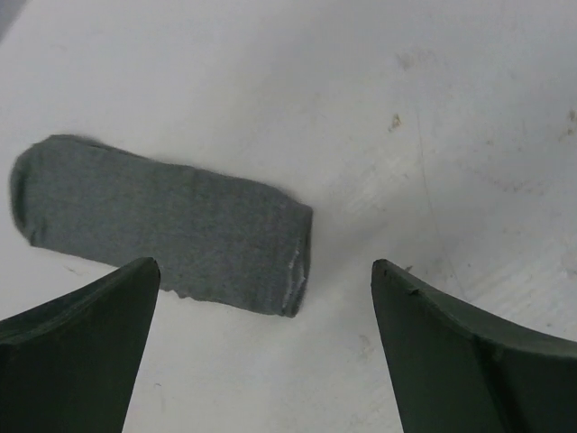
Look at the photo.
Question: 50 cm — is the point at [378, 41] closer than that to the camera? Return a boolean.
Answer: True

Question: Next: the point at [478, 197] or the point at [160, 268], which is closer to the camera? Answer in a sentence.
Answer: I'd say the point at [478, 197].

Question: closer to camera: the point at [27, 243] or the point at [420, 385]? Answer in a sentence.
Answer: The closer one is the point at [420, 385].

Question: Which is closer to where the photo was taken from, the point at [52, 201] or the point at [83, 325]? Tell me briefly.
Answer: the point at [83, 325]

